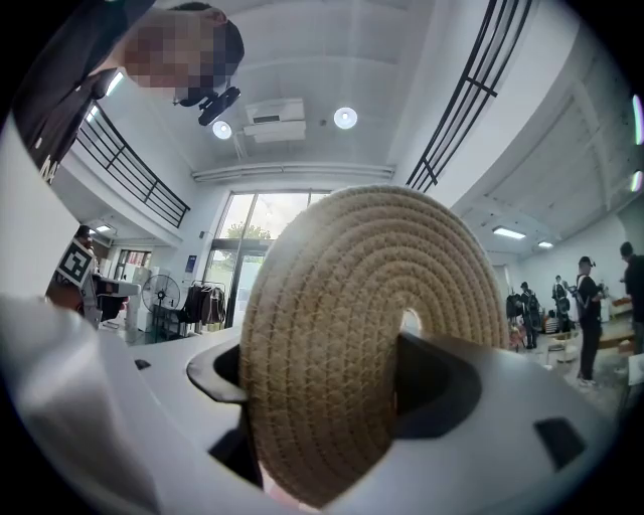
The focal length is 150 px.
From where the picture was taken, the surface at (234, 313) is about 118 in away.
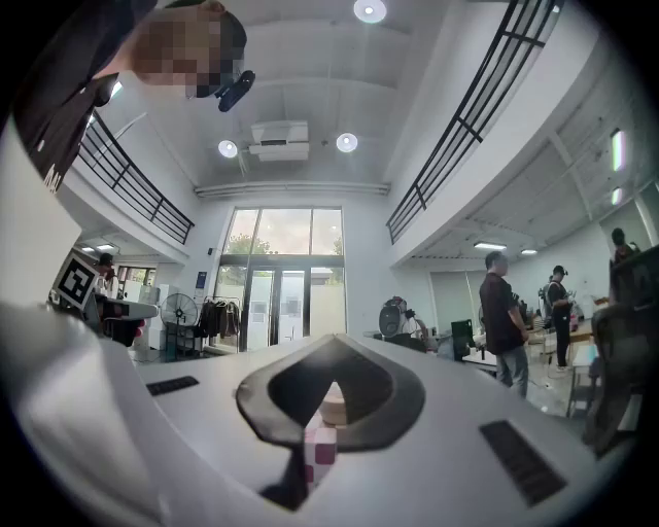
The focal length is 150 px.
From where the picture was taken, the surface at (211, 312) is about 111 in away.
